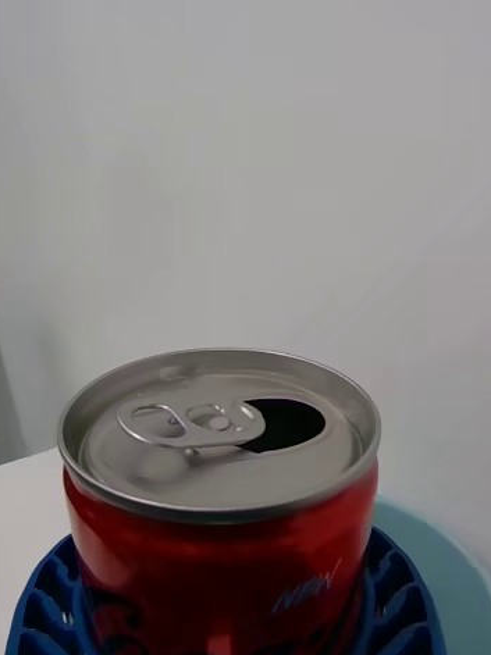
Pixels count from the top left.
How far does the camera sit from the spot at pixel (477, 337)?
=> Around 27.0 centimeters.
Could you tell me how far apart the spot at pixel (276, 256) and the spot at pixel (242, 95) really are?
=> It's about 11.2 centimeters.
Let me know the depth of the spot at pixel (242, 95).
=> I'd estimate 37.9 centimeters.
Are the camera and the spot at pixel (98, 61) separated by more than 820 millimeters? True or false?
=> False.
